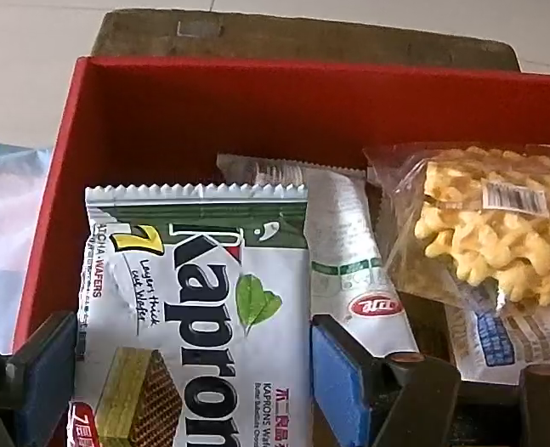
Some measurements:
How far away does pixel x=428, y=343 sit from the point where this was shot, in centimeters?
About 21.7 cm from the camera.
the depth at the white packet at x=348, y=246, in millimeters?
Depth: 233 mm.
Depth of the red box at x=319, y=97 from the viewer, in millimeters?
Estimated at 266 mm.
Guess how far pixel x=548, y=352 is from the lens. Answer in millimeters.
The depth is 208 mm.
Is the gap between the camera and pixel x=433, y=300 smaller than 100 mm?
nope
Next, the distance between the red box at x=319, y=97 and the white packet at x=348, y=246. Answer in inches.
Around 2.8 in, point to point.
